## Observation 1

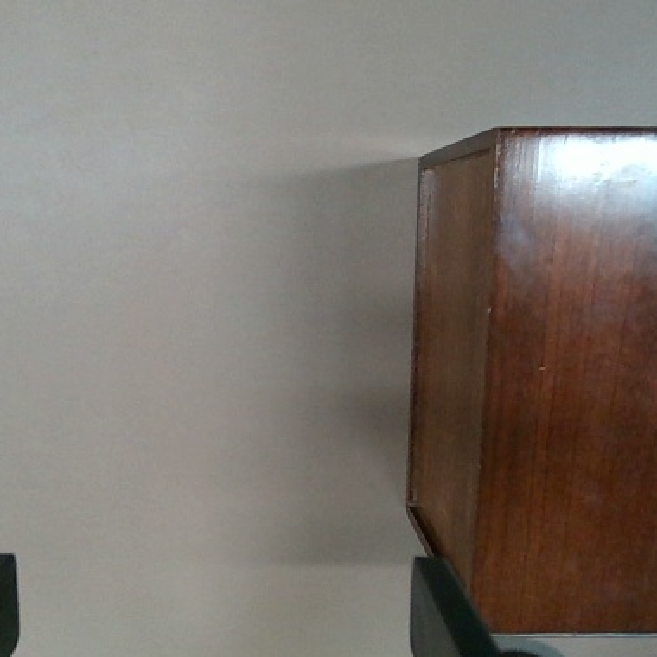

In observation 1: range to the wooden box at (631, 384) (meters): 0.43
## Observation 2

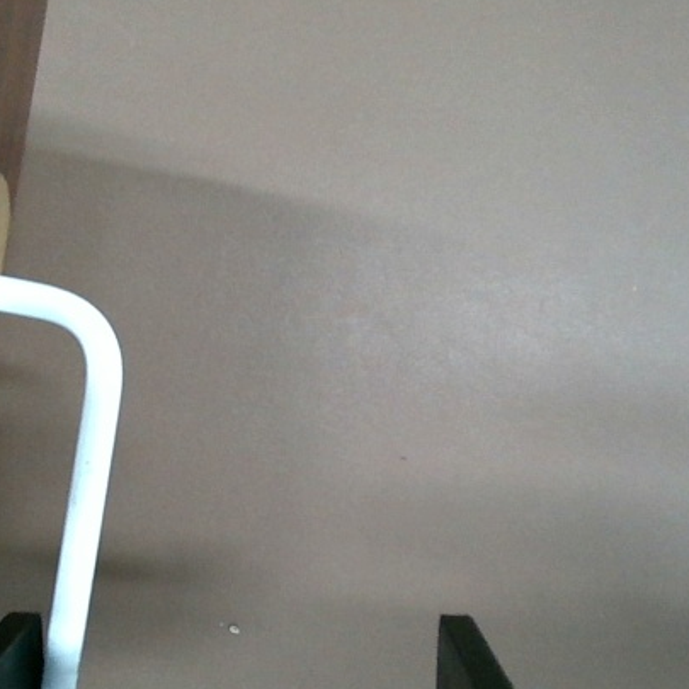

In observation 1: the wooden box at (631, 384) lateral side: right
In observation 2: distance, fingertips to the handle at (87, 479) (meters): 0.07
